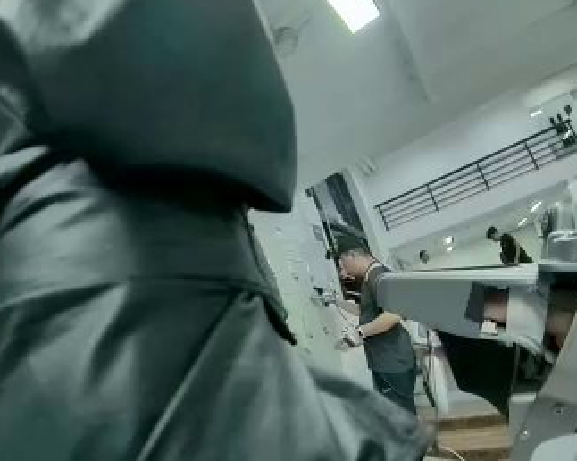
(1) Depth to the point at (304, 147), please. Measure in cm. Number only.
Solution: 293.0
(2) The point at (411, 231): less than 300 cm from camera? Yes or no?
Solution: no
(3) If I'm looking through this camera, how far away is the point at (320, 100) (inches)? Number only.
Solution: 94.7
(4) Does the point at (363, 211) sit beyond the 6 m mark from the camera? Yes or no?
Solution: yes
